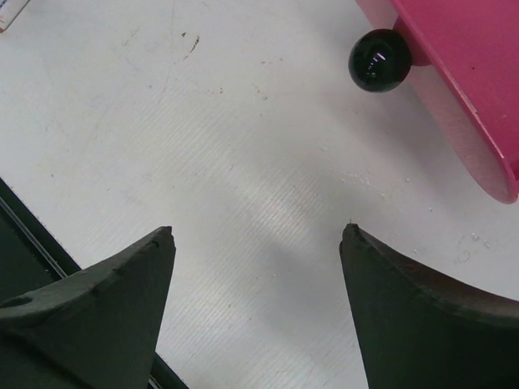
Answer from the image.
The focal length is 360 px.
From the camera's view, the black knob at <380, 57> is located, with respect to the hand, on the right.
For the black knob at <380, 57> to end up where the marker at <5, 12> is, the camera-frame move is 333 millimeters left, 130 millimeters up and 216 millimeters forward.
